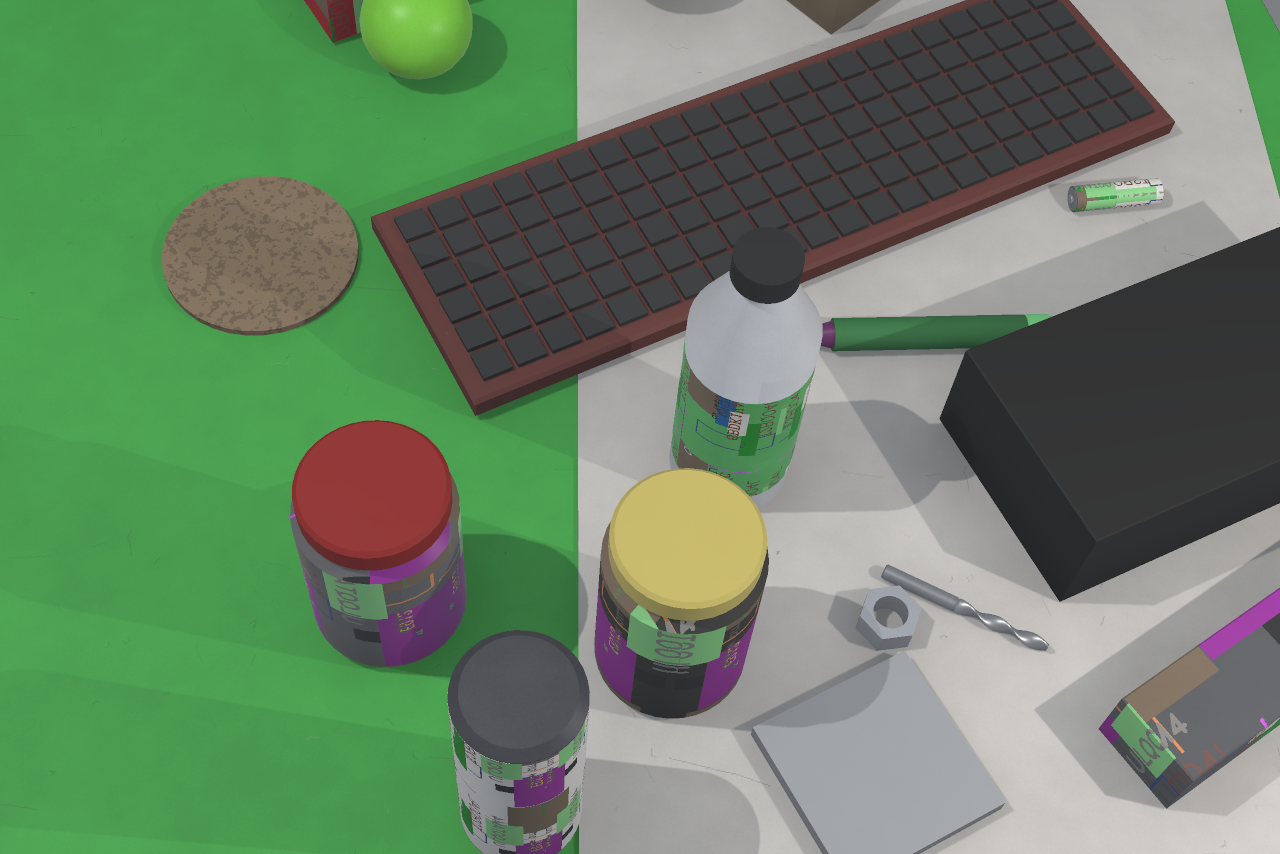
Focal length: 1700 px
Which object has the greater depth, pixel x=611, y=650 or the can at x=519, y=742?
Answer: pixel x=611, y=650
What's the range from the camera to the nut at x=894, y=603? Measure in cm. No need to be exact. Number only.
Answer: 80
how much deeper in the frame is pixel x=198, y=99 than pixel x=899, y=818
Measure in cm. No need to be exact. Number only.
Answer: 20
